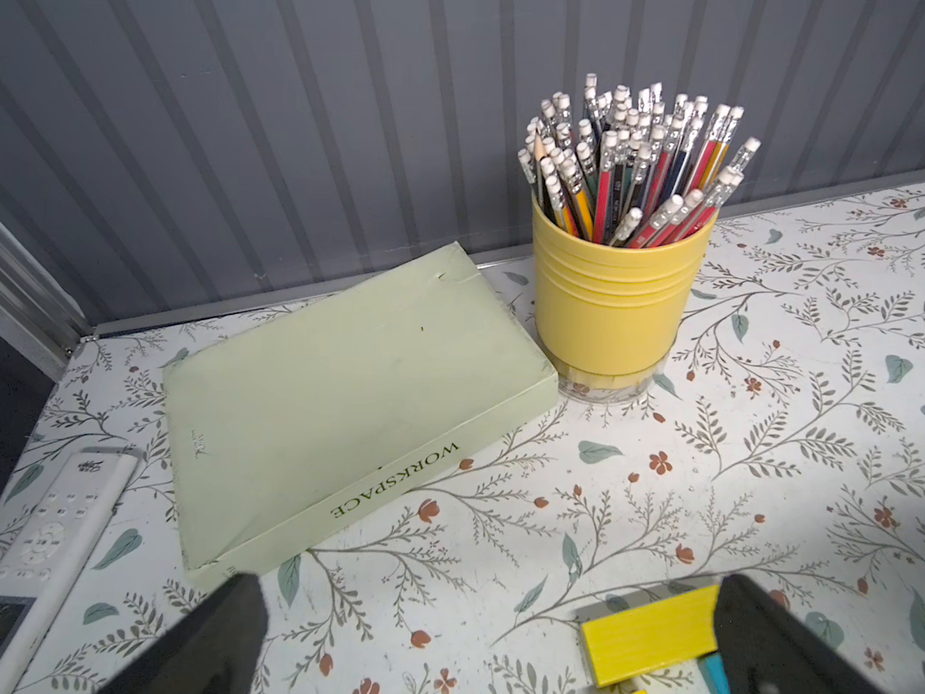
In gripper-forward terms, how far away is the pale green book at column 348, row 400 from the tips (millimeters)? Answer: 232mm forward.
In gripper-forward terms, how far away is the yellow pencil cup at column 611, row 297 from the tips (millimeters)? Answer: 206mm forward.
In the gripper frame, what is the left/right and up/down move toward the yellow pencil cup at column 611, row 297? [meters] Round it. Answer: Shift 0.08m right and 0.03m down.
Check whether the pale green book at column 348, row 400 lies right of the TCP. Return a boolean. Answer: false
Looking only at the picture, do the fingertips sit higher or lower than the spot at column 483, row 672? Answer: In the picture, the fingertips appear higher than the spot at column 483, row 672.
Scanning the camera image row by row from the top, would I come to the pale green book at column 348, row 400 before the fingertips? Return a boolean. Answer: True.
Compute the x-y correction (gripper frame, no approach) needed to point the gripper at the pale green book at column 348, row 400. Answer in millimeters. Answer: The gripper should go 103mm left and 119mm down.
